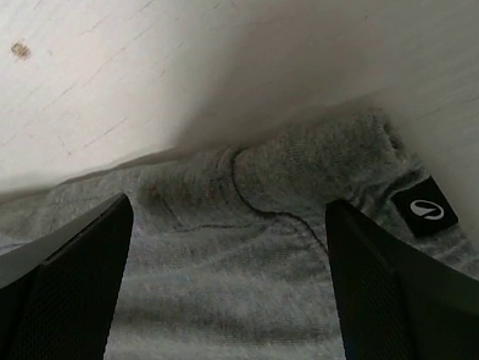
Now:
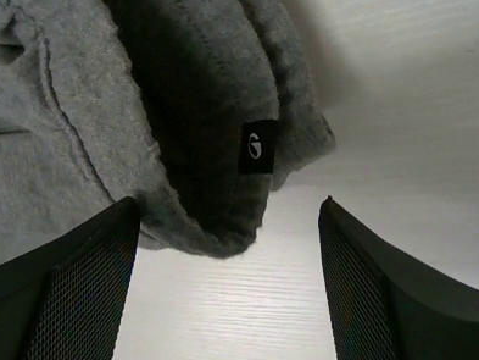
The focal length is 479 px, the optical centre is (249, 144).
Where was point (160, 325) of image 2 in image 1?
out of view
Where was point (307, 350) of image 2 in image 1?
out of view
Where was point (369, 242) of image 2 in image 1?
on the gripper
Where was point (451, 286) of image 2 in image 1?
on the gripper
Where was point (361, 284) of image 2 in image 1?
on the gripper
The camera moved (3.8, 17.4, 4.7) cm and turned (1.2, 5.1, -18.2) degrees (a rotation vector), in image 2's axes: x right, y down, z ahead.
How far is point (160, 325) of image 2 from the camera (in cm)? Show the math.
In image 1: out of view, so can't triangulate
Depth by eye ≈ 32.7 cm
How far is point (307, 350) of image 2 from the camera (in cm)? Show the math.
In image 1: out of view, so can't triangulate
Depth by eye ≈ 27.6 cm
